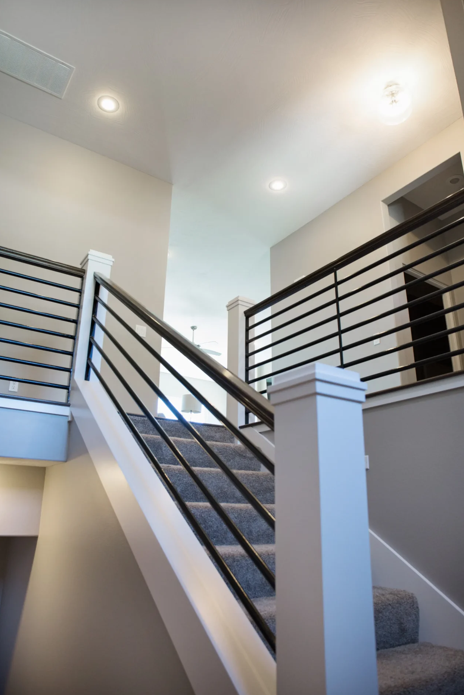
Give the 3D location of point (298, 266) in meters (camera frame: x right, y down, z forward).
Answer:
(0.78, -0.95, 5.58)

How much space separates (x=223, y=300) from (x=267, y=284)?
1043 mm

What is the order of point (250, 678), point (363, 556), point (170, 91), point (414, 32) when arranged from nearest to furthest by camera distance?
point (363, 556), point (250, 678), point (414, 32), point (170, 91)

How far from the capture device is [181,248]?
6.33 metres

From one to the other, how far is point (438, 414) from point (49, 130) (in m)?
4.16

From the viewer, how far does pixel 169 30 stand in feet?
11.0

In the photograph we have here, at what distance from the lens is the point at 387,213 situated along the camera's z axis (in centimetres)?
468

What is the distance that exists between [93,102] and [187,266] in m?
2.99

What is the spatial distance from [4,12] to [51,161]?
4.12 ft

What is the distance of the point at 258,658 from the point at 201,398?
0.70 metres

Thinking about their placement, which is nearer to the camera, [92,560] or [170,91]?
[92,560]

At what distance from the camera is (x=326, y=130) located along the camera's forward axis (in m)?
4.20

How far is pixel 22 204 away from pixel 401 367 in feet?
11.4

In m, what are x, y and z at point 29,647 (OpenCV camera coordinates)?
(-1.01, 1.50, 2.39)

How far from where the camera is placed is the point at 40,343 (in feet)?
13.0

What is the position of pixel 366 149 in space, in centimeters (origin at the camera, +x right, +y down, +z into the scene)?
(125, -184, 442)

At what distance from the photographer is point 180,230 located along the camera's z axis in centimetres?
590

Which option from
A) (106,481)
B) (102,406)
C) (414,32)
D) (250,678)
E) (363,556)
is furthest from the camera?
(414,32)

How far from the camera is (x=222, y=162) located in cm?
468

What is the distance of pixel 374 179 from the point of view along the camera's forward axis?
479 centimetres

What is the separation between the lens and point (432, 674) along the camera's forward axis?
1383 mm

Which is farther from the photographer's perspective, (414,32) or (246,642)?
(414,32)

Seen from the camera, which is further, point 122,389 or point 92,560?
point 122,389
